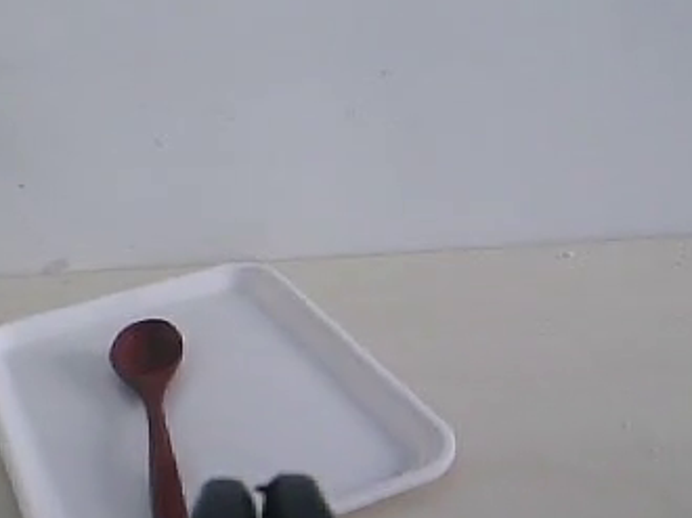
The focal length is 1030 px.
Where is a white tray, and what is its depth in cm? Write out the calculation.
Location: (275, 393)
Edge pixels: (11, 475), (370, 356)
Size in pixels = sqrt((370 - 11)^2 + (475 - 356)^2) = 378 px
Actual size ≈ 19.4 cm
Depth = focal length * actual size / size in pixels = 1030 * 19.4 / 378 = 52.9 cm
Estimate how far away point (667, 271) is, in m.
0.634
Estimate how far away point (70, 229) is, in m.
0.707
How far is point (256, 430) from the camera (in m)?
0.522
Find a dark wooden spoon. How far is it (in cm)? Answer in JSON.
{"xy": [145, 351], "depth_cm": 58.0}
